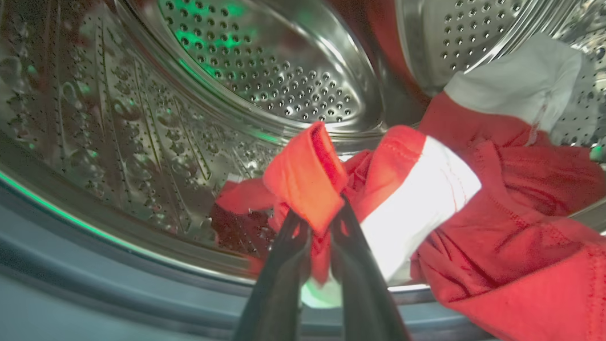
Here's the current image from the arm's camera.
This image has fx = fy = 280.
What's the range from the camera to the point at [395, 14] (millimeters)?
It's 327 millimeters away.
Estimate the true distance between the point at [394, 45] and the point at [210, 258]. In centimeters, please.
I'd say 32.6 centimeters.
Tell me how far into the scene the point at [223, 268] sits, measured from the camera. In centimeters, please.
About 18.9 centimeters.
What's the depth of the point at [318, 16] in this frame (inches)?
It's 13.6 inches away.
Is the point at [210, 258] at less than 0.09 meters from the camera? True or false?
false
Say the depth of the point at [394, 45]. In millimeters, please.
Somewhere near 350 millimeters.
